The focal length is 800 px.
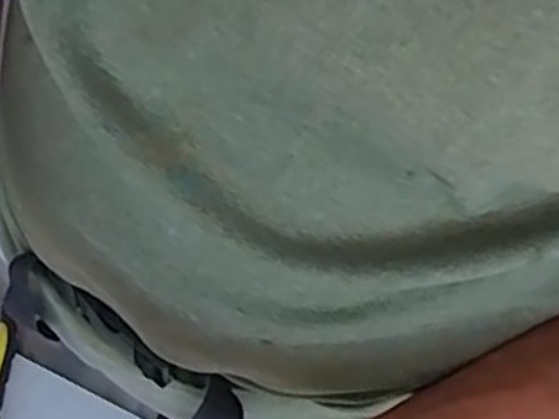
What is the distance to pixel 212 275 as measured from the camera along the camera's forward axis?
1.028 ft

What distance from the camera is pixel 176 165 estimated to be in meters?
0.30

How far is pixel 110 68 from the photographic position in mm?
303

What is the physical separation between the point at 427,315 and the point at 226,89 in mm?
118

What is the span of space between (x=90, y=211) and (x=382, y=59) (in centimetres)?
13.7

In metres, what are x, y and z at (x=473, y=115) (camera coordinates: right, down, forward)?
(0.051, -0.026, 0.250)

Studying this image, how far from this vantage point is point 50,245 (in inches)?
13.73

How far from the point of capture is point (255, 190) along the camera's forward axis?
0.30m

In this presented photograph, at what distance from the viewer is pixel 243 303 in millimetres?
314

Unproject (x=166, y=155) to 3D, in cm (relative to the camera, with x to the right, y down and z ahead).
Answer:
(-4.3, -2.0, 29.7)

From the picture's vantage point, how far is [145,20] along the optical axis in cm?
28.8

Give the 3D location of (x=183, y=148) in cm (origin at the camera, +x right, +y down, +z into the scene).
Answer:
(-3.7, -2.2, 30.1)

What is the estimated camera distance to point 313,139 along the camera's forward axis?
293 mm

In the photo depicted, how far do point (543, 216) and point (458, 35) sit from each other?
0.11m

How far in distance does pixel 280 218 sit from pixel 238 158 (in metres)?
0.03

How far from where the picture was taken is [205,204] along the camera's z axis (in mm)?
296
